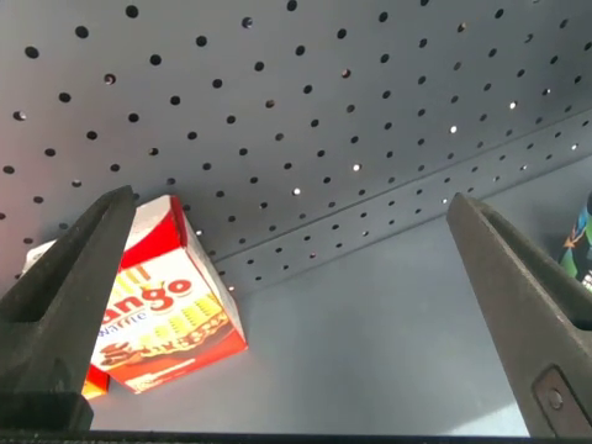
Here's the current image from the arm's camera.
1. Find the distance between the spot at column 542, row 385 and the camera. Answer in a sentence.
The spot at column 542, row 385 appears at a camera distance of 4 in.
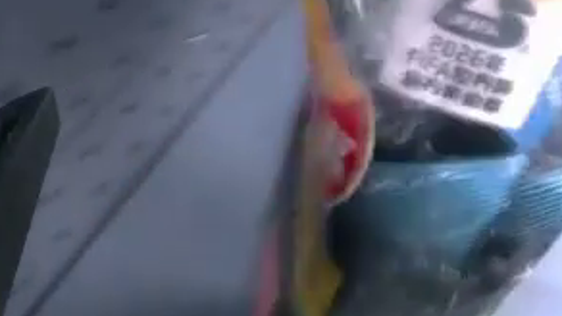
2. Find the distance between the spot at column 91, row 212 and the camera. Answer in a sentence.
The spot at column 91, row 212 appears at a camera distance of 10 in.
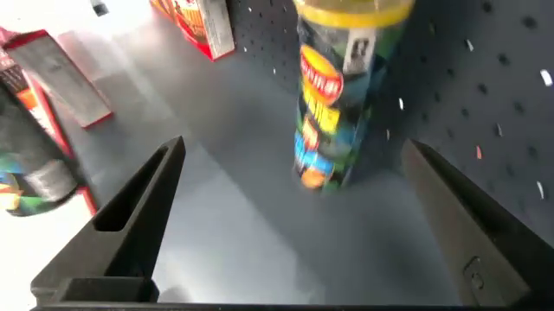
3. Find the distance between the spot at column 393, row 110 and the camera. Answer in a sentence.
The spot at column 393, row 110 appears at a camera distance of 11 in.
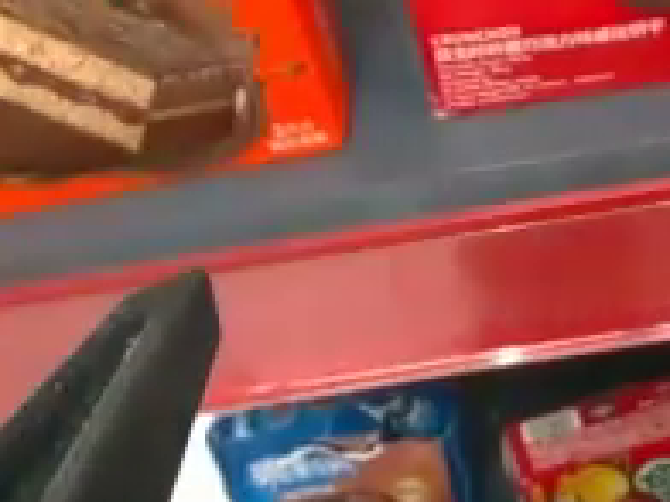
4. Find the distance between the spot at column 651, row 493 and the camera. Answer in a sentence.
The spot at column 651, row 493 appears at a camera distance of 23 in.
